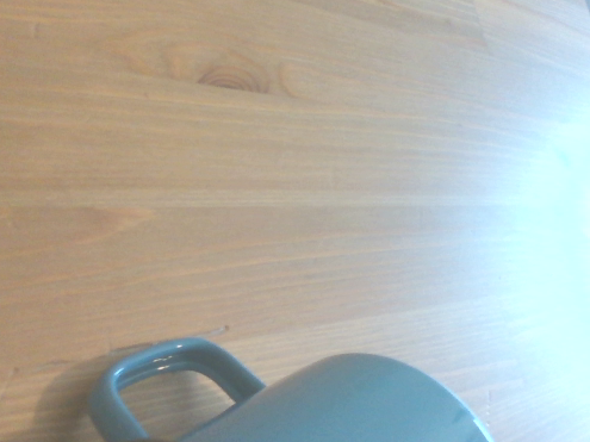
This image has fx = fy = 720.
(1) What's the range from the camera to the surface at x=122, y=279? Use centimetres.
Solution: Roughly 21.2 cm.
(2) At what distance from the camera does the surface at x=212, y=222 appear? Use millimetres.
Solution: The depth is 242 mm.
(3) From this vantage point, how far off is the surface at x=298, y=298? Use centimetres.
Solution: Around 25.7 cm.
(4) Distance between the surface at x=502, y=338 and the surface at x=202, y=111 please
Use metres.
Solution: Estimated: 0.179 m.
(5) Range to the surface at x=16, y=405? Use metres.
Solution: Depth: 0.180 m.
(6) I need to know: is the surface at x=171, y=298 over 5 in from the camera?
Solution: Yes
